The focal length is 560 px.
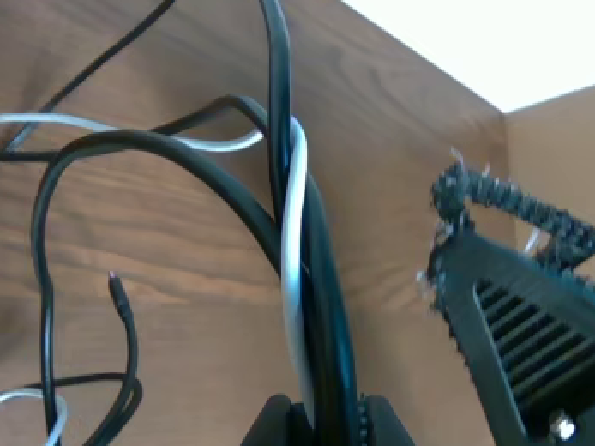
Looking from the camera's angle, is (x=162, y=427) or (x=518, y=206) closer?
(x=518, y=206)

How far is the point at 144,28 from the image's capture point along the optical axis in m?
0.435

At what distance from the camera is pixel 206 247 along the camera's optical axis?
444 mm

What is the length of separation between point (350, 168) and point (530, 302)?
0.450 m

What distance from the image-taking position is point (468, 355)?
0.542 feet

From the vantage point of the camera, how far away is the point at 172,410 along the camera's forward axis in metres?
0.399

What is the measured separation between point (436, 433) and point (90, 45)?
0.538 meters

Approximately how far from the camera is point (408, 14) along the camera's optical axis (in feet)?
2.202

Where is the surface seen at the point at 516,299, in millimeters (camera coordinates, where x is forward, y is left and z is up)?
(162, -65, -23)

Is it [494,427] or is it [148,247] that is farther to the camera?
[148,247]

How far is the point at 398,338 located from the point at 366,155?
0.684 feet

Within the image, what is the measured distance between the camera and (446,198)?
0.236 meters

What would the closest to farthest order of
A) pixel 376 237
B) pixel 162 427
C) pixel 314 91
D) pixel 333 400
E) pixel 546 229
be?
pixel 333 400 < pixel 546 229 < pixel 162 427 < pixel 314 91 < pixel 376 237

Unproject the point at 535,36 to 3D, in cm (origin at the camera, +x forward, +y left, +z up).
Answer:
(72.2, -31.7, 24.7)

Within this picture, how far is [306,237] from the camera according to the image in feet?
0.309

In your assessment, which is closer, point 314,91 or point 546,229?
point 546,229

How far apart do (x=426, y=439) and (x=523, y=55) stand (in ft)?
1.743

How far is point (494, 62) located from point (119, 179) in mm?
597

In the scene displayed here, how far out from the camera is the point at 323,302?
0.087 meters

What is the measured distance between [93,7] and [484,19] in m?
0.477

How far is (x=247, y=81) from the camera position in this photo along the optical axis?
0.507 m

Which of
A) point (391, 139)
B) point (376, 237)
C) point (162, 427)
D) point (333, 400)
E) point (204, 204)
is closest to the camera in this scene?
point (333, 400)

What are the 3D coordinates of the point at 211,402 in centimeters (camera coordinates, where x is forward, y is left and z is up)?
(42.3, 6.4, -13.6)
